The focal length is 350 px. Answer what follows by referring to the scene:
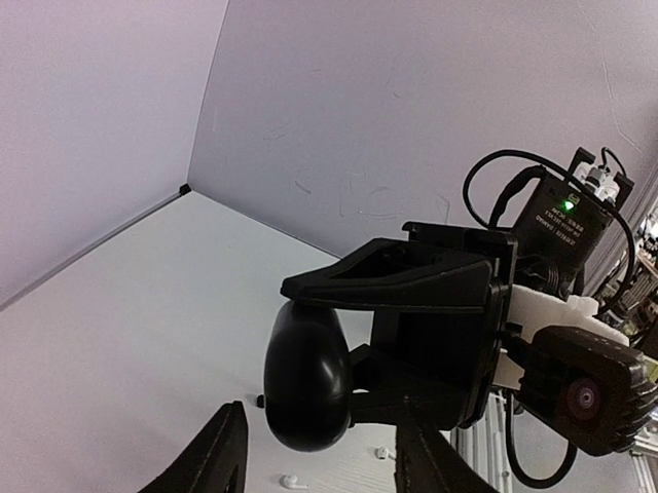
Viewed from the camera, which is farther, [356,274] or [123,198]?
[123,198]

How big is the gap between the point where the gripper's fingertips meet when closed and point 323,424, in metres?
0.002

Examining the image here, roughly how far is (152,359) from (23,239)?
28.4 cm

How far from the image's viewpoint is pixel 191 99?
0.72 meters

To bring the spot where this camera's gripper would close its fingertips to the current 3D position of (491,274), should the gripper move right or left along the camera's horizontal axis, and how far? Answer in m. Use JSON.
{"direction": "right", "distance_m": 0.072}

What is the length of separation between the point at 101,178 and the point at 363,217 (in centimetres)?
56.0

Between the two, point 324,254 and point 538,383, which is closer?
point 538,383

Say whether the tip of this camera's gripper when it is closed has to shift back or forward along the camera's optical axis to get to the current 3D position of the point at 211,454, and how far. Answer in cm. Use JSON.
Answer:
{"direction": "back", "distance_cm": 2.7}

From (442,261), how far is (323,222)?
69.8 cm

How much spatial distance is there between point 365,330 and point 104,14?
0.69 metres

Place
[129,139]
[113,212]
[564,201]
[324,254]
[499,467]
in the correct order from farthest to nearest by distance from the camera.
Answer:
1. [324,254]
2. [113,212]
3. [129,139]
4. [499,467]
5. [564,201]

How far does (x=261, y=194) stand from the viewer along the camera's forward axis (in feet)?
2.76

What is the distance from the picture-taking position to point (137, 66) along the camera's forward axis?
50.6 cm

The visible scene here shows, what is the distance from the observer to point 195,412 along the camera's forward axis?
39.6cm

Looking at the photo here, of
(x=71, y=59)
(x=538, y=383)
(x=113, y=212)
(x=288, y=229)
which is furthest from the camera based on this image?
(x=288, y=229)

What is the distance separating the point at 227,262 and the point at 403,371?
1.823 ft

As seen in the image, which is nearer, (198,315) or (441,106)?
(198,315)

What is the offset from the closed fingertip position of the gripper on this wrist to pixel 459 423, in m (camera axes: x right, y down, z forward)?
(0.066, 0.033, 0.047)

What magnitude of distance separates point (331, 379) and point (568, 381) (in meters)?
0.09

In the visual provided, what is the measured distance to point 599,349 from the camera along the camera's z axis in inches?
3.44

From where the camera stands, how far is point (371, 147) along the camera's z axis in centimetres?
72.1

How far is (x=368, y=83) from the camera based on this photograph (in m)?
0.66

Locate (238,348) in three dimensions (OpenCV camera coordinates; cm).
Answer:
(-12.3, 16.6, 50.8)

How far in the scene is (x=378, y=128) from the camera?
2.299ft

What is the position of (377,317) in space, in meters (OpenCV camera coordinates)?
(0.032, 0.042, 0.185)

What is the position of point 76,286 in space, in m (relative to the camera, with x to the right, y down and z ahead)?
(-0.400, 0.076, 0.481)

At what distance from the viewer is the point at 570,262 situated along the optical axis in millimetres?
179
